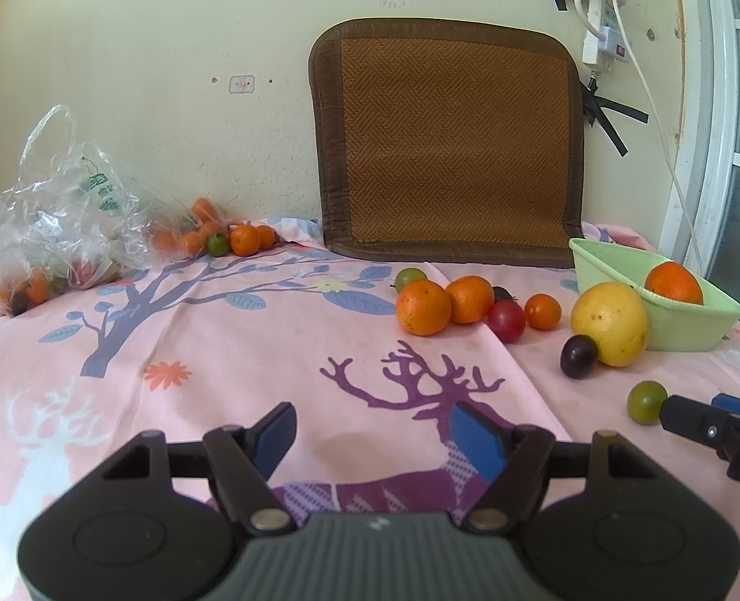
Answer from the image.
How far is the point at [407, 499] from me, looking through this camera, in centimeters? Leave out the unit.
=> 13.6
How far does the camera sit from the point at [177, 83], in centimeters? Leave out the unit.
=> 37.7
Guess how far the point at [231, 451] is from the lens. (in centimeters) Leave out the unit.
=> 8.2
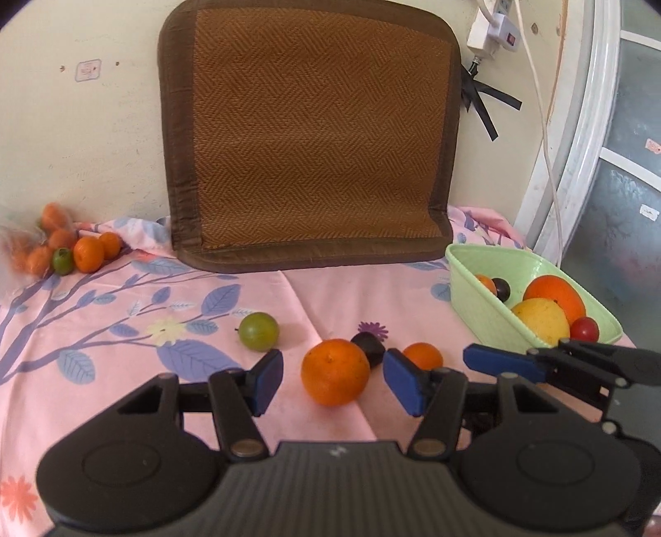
How far is the point at [127, 242] from me, looking through this camera, in centimeters? Leave out the unit.
=> 28.1
How far does the camera sit from the point at [122, 273], in centimeters? Leave out the unit.
=> 25.1
Guess how far the point at [274, 415] is from the lens. (in centimeters) Leave out the unit.
=> 16.1
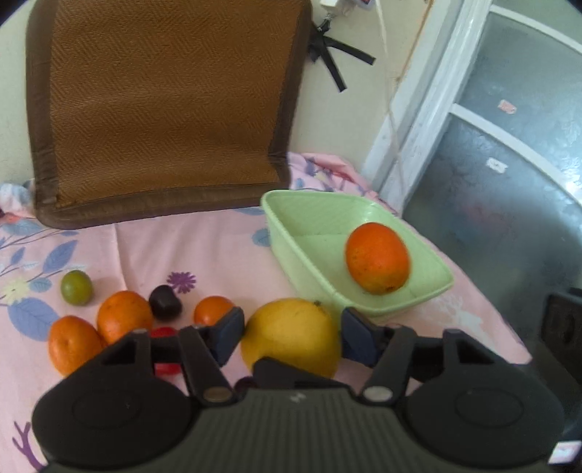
How far is the point at [383, 68] from me, looking through this camera, in centimeters? Leave out the unit.
=> 43.0
How far does the camera sit from the point at [397, 378], in centimeters? Leave out the unit.
=> 6.6
Guess how far the point at [467, 328] is from the lens. (in centimeters) Leave out the unit.
=> 27.2
